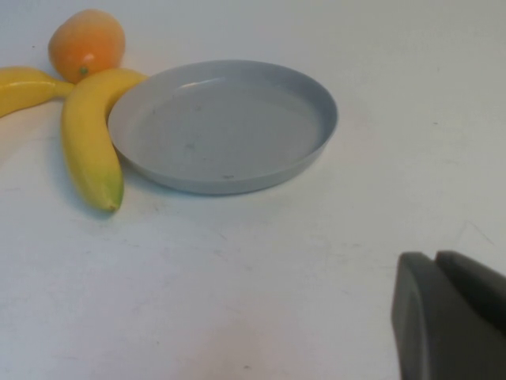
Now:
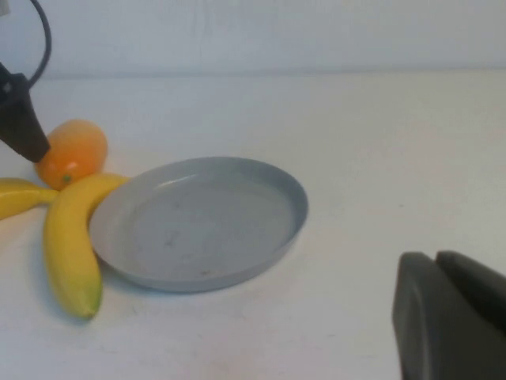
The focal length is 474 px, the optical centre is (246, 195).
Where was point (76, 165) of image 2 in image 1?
[93, 57]
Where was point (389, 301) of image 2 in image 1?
[414, 216]
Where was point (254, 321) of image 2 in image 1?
[276, 226]
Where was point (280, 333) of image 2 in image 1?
[302, 240]
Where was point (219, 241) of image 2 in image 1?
[242, 147]
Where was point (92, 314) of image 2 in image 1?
[114, 208]
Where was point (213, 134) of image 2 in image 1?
[235, 37]
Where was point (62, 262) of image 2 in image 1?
[83, 154]
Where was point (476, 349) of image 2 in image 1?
on the gripper
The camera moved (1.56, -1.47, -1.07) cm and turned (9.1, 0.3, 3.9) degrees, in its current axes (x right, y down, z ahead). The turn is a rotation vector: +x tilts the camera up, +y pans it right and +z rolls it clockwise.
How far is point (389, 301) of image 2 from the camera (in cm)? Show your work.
In image 1: (414, 216)
Lens distortion: small
With the camera's turn undone = (414, 216) rotated by (-9.1, -0.3, -3.9) degrees = (418, 281)
Disparity in x = 418 − 389 = 29 px
Pixels from centre = 418 − 246 = 172 px
Depth = (focal length × move right − pixels from centre × move ahead) ÷ disparity = (474 × 1.56 − 172 × (-1.07)) ÷ 29 = (739.44 − (-184.04)) ÷ 29 = 923.48 ÷ 29 = 31.8 cm
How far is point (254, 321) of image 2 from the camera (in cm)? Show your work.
In image 1: (276, 226)
Lens distortion: small
With the camera's turn undone = (276, 226) rotated by (-9.1, -0.3, -3.9) degrees = (279, 301)
Disparity in x = 279 − 254 = 25 px
Pixels from centre = 279 − 246 = 33 px
Depth = (focal length × move right − pixels from centre × move ahead) ÷ disparity = (474 × 1.56 − 33 × (-1.07)) ÷ 25 = (739.44 − (-35.31)) ÷ 25 = 774.75 ÷ 25 = 31.0 cm
